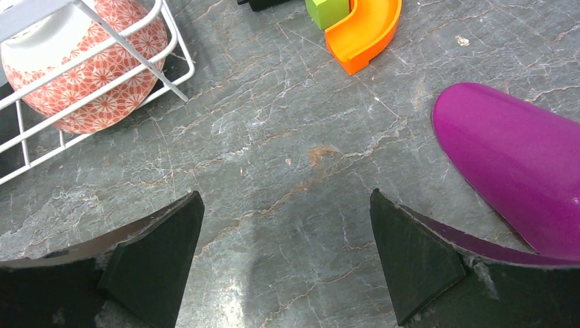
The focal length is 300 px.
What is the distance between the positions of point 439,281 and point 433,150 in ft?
0.382

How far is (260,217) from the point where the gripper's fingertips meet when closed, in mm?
45

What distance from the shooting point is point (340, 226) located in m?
0.176

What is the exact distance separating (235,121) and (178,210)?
112mm

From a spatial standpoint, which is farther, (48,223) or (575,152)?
(48,223)

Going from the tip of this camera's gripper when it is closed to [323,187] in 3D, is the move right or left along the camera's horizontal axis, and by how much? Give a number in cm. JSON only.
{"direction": "right", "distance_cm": 2.3}

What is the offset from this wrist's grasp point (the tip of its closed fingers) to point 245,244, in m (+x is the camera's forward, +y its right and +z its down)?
(0.035, -0.025, 0.033)

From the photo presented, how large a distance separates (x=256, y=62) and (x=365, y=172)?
0.121 metres

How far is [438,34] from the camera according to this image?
0.673ft

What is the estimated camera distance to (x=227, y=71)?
234 millimetres

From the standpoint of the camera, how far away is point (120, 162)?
22.7 cm

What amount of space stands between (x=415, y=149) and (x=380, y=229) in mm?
74

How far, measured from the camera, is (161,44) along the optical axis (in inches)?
8.19

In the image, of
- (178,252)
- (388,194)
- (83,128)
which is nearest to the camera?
(178,252)

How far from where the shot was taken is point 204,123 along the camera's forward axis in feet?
0.727

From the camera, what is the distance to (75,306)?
0.201 feet

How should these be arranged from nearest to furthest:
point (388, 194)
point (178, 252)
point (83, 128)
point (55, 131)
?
point (178, 252) → point (388, 194) → point (83, 128) → point (55, 131)

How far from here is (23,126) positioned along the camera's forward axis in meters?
0.261

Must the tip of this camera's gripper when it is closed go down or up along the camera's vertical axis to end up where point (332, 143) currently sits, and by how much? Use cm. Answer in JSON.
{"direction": "up", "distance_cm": 3.1}

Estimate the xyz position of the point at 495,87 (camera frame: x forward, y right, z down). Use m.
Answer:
(0.185, 0.130, -0.049)

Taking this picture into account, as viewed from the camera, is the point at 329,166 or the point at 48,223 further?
the point at 48,223

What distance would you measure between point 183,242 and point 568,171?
0.170 meters

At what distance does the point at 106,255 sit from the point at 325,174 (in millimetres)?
136

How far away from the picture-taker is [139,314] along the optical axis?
0.283 ft

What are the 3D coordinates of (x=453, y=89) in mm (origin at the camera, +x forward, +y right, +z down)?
(182, 102, -47)

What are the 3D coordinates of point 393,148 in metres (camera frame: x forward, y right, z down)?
(0.185, 0.066, -0.010)
